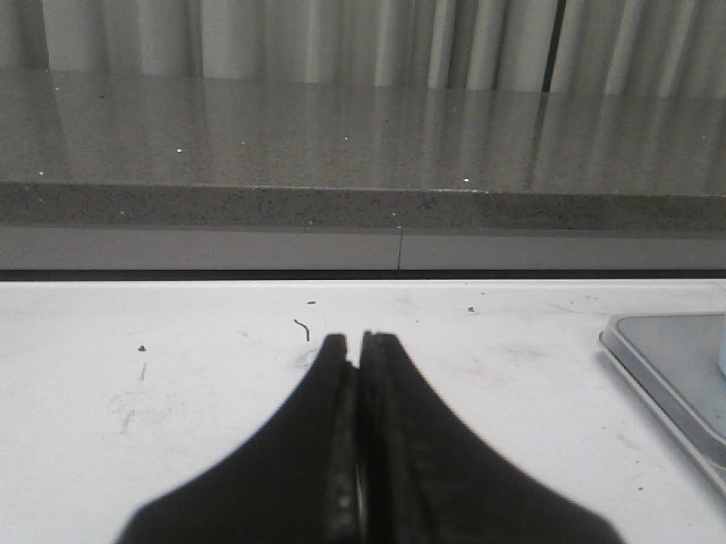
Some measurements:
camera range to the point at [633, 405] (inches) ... 16
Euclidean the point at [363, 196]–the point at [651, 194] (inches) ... 11
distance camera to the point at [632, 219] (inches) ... 22
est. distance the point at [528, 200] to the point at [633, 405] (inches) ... 8
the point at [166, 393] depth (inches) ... 15
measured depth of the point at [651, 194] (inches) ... 21
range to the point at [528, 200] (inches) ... 21
